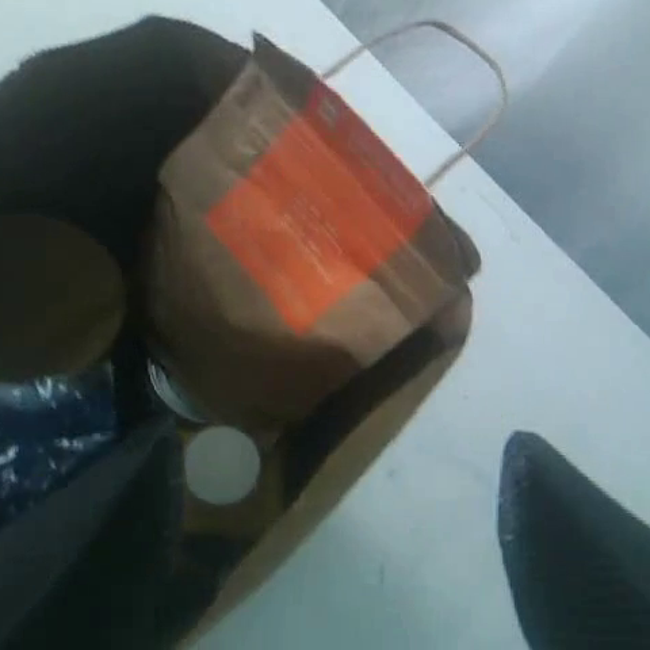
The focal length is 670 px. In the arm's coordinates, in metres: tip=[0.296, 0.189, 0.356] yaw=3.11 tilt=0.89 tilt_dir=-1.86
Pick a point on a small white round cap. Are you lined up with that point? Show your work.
Small white round cap: pixel (224, 465)
Spot straight below the gripper: (243, 545)
Error right in the image ≈ 0.006 m (measured parallel to the ground, though from here the point appears left of the landing spot)
Error up in the image ≈ 0.047 m
Image right, in the arm's axes = (cos(yaw), sin(yaw)) = (cos(3.11), sin(3.11)) = (-1.000, 0.032)
Image up, in the arm's axes = (-sin(yaw), cos(yaw)) = (-0.032, -1.000)
Move = error right × image right + error up × image up = 0.006 × (-1.000, 0.032) + 0.047 × (-0.032, -1.000) = (-0.008, -0.047) m
New position = tip + move = (0.296, 0.189) + (-0.008, -0.047) = (0.288, 0.142) m
Distance to move = √((-0.008)² + (-0.047)²) = 0.048 m
Lined up (within 0.02 m)? 0.048 ≥ 0.02, so no
